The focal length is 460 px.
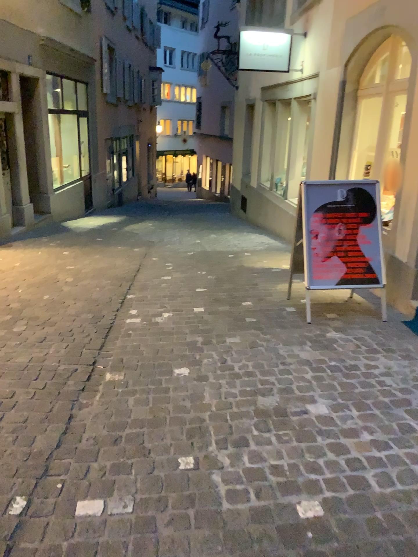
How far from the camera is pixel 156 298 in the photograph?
171 inches

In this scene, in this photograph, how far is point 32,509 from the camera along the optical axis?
5.74 feet

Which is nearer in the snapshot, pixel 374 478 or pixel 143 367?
pixel 374 478

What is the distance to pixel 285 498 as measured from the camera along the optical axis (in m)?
1.80

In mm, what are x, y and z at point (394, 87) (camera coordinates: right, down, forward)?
(1724, -1720, 4289)

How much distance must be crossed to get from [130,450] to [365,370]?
1515 mm

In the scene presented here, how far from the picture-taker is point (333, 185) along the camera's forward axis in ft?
12.5

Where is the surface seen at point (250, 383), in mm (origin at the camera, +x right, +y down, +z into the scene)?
(246, 644, 2693)

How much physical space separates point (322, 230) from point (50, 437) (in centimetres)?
251

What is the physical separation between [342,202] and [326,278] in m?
0.64

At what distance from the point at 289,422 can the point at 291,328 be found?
131 centimetres

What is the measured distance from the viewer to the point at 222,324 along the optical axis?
3662 millimetres

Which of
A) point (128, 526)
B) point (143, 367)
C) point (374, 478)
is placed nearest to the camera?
point (128, 526)

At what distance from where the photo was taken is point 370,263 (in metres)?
4.05

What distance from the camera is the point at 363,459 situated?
2012 millimetres

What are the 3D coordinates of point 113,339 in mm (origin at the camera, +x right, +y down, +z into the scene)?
(-691, 488, 3365)

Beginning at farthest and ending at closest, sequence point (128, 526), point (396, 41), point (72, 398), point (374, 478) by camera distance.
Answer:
point (396, 41)
point (72, 398)
point (374, 478)
point (128, 526)

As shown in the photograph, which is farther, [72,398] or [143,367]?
[143,367]

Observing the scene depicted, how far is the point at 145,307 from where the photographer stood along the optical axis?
161 inches

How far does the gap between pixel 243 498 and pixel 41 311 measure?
8.64ft

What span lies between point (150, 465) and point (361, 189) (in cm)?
279

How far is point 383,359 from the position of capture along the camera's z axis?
2967mm

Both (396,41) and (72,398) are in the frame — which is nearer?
(72,398)
